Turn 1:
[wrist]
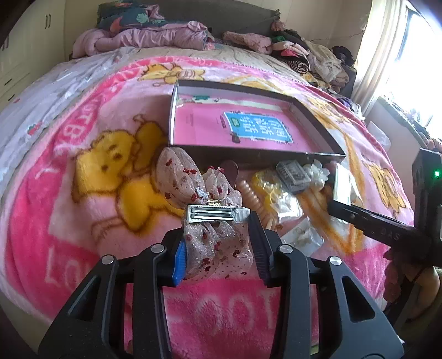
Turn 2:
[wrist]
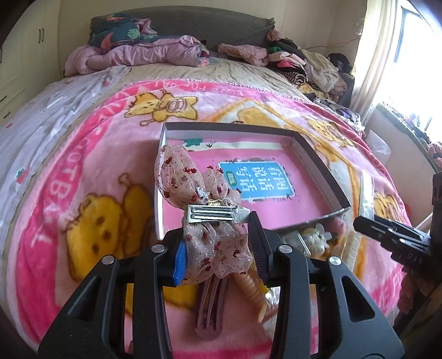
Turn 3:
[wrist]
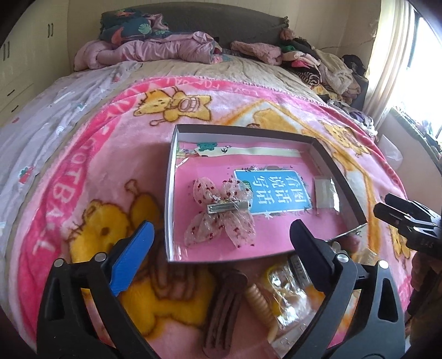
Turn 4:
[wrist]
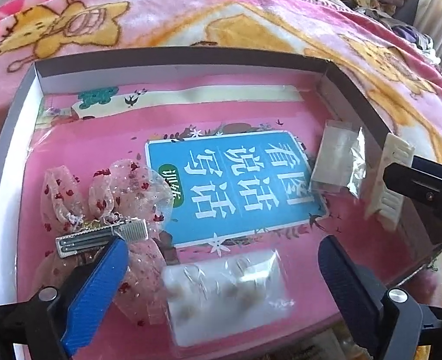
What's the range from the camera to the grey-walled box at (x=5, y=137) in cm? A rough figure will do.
13
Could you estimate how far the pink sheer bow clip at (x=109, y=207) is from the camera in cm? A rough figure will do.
13
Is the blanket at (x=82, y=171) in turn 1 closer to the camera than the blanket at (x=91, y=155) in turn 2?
yes
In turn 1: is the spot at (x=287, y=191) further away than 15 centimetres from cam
yes
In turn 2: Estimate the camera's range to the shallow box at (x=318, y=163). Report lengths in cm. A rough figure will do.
31
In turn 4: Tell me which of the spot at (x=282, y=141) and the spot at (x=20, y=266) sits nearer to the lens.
spot at (x=20, y=266)
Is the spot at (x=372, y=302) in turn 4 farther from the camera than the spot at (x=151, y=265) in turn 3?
no
